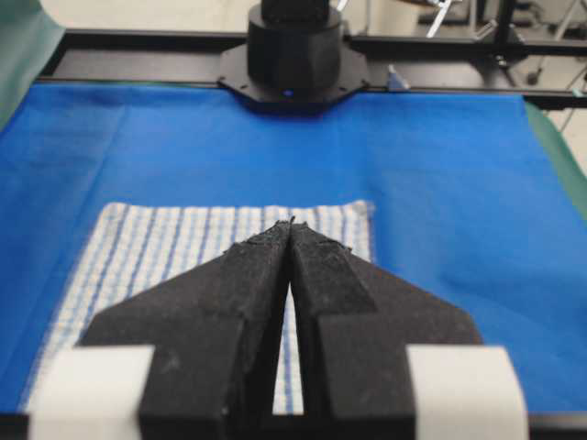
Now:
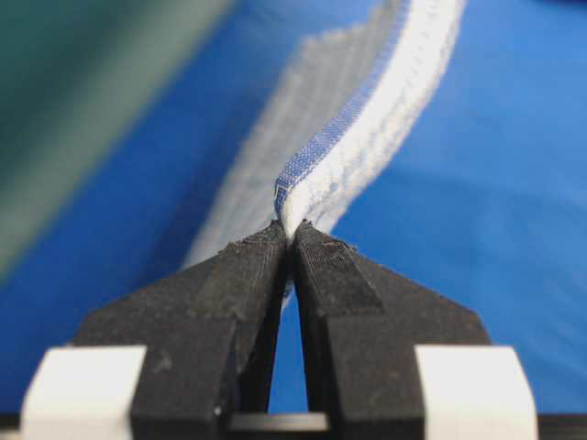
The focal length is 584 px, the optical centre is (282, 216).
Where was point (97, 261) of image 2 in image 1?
out of view
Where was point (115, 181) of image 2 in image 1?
out of view
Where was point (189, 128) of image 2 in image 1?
out of view
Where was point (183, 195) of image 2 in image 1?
out of view
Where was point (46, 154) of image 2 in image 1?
out of view
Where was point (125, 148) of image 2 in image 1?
out of view
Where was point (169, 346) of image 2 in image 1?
on the gripper
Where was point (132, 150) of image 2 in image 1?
out of view
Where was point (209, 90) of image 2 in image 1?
out of view
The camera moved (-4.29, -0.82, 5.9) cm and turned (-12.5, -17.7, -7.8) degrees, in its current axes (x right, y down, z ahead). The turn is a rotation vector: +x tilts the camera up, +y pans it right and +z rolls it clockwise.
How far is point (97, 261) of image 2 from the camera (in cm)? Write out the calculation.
In image 1: out of view, so can't triangulate
Estimated depth ≈ 40.0 cm
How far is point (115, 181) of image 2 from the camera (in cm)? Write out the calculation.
In image 1: out of view, so can't triangulate
Estimated depth ≈ 44.9 cm
